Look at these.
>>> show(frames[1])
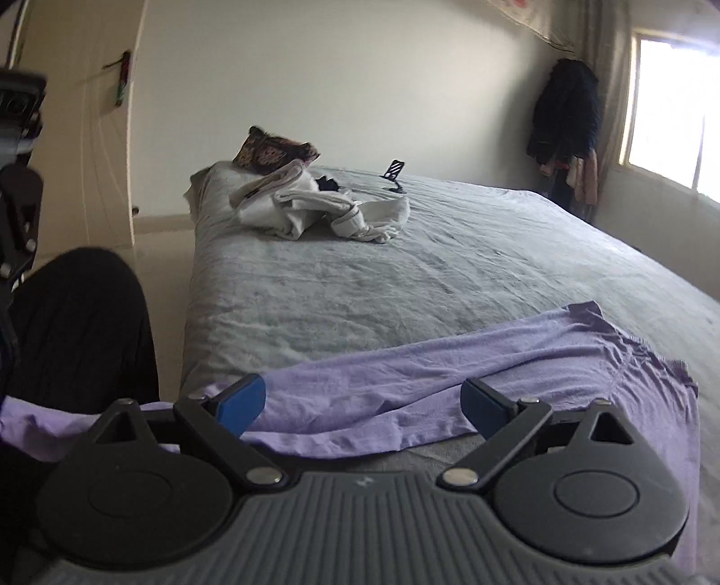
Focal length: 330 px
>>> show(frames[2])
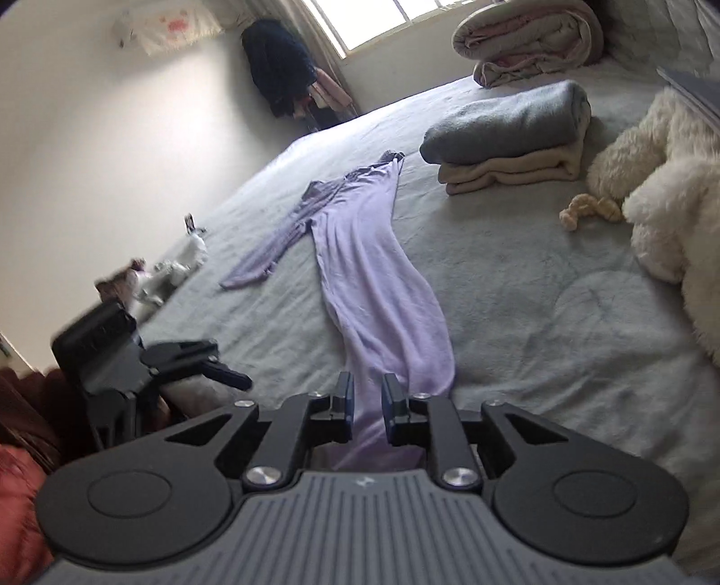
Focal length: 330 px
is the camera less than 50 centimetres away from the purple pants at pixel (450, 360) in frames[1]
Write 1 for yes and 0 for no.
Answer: 1
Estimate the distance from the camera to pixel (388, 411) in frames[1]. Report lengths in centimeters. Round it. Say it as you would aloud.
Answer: Twenty-four centimetres.
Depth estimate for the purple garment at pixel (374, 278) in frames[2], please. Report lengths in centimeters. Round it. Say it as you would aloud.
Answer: Thirty-three centimetres.
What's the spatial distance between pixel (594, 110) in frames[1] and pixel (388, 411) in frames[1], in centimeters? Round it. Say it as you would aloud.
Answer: Two hundred seventy-seven centimetres.
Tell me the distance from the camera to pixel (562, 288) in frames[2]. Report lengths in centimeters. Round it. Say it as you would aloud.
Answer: Twenty-one centimetres.
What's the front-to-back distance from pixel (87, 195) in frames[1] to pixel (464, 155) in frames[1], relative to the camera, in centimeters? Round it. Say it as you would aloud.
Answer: One hundred two centimetres.
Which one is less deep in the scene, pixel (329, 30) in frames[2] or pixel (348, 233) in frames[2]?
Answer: Pixel (348, 233) in frames[2].
